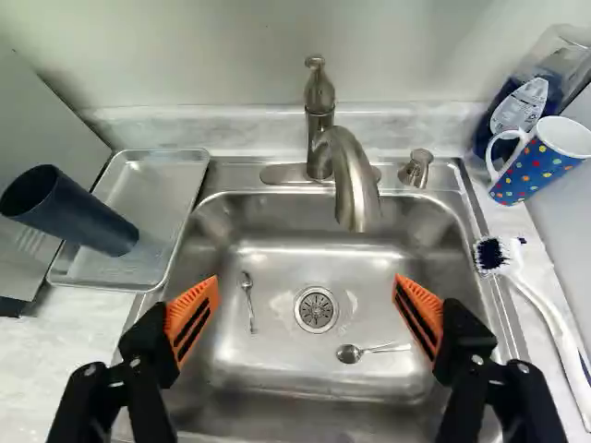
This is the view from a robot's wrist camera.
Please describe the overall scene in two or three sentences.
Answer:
The scene is a sink area viewed from above, with a metal faucet at the back of a steel basin that holds two spoons. A metal tray and a dark tumbler are on the left, while a polka-dot mug, a bottle containing blue liquid and a brush are on the right. Two orange and black gripper fingers extend into view from the lower part of the image.
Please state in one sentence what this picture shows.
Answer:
The picture shows a stainless steel sink with two spoons in its basin, surrounded by a few kitchen items, with a gripper's orange and black fingers in the foreground.
How far is the metal spoons at (x=349, y=353) from me, looking through this camera in centimeters? A rough figure will do.
Answer:
52 cm
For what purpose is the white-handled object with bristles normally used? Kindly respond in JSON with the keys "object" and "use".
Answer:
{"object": "brush", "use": "scrubbing and cleaning"}
